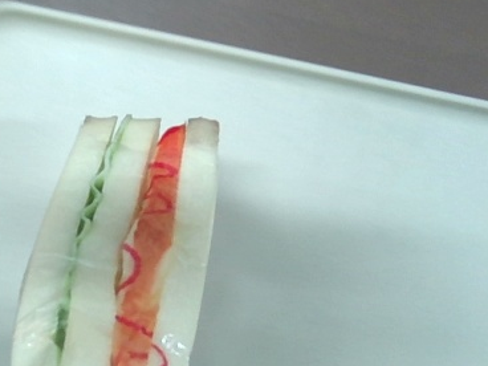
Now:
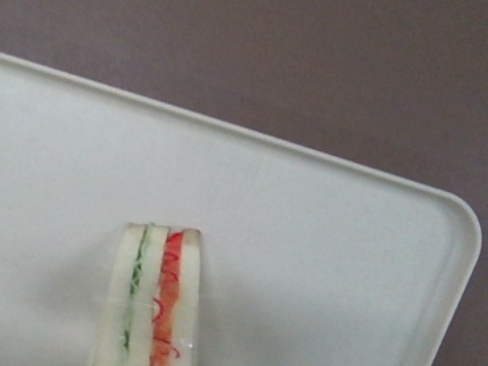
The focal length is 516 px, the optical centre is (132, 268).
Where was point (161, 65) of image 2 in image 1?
[291, 11]
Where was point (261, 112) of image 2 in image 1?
[424, 59]
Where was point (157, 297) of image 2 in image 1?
moved
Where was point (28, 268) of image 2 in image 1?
hidden
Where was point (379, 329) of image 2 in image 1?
out of view
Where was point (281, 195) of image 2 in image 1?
[449, 164]
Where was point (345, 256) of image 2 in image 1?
out of view
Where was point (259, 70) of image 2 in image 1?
[421, 4]
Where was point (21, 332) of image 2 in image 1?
hidden
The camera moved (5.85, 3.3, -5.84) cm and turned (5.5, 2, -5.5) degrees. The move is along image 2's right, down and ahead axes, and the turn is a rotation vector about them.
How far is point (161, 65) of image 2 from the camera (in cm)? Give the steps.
Match in image 1: (291, 11)
Lens distortion: small
Without the rotation = (291, 11) rotated by (-5.5, -2, 5.5) degrees = (286, 87)
Disparity in x = 286 − 161 = 125 px
Pixels from centre = 286 − 132 = 154 px
Depth = (focal length × move right − pixels from centre × move ahead) ÷ disparity = (516 × 5.85 − 154 × (-5.84)) ÷ 125 = (3018.6 − (-899.36)) ÷ 125 = 3917.96 ÷ 125 = 31.3 cm
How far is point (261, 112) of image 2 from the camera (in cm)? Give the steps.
Match in image 1: (424, 59)
Lens distortion: small
Without the rotation = (424, 59) rotated by (-5.5, -2, 5.5) degrees = (408, 144)
Disparity in x = 408 − 261 = 147 px
Pixels from centre = 408 − 132 = 276 px
Depth = (focal length × move right − pixels from centre × move ahead) ÷ disparity = (516 × 5.85 − 276 × (-5.84)) ÷ 147 = (3018.6 − (-1611.84)) ÷ 147 = 4630.44 ÷ 147 = 31.5 cm
